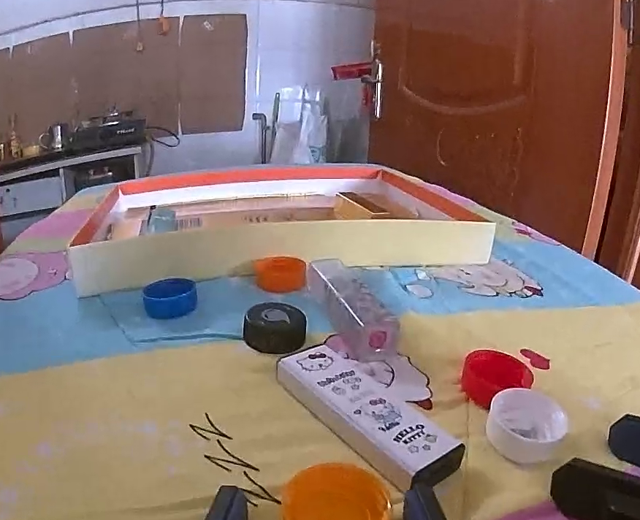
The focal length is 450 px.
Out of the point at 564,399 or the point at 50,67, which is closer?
the point at 564,399

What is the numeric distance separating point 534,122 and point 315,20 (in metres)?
1.890

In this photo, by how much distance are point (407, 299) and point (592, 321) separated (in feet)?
0.416

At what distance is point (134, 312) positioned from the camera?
0.235 metres

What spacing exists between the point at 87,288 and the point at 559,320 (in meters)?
0.297

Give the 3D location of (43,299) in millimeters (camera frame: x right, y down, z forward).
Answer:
(-180, 14, 254)

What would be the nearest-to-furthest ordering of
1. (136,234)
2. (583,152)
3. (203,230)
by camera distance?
(203,230)
(136,234)
(583,152)

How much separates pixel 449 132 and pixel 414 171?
185 millimetres

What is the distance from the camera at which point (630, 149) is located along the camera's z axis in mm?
593

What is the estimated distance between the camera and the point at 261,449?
139 millimetres

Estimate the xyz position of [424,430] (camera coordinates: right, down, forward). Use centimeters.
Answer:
(3.5, 5.5, 13.7)

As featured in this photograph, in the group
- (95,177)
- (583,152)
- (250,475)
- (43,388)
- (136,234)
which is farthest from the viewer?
(95,177)

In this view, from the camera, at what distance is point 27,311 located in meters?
0.237

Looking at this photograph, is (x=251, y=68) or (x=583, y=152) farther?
(x=251, y=68)

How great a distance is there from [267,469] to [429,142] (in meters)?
1.059

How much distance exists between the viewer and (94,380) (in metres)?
0.173

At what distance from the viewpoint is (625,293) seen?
315 mm

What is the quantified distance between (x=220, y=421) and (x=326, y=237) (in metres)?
0.164

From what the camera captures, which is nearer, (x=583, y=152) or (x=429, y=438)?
(x=429, y=438)

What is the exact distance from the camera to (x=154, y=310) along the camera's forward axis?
0.744 feet

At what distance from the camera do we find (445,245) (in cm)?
31.9

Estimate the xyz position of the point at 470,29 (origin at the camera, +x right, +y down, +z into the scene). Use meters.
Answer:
(0.317, -0.534, 0.867)

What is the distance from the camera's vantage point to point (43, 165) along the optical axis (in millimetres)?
1566
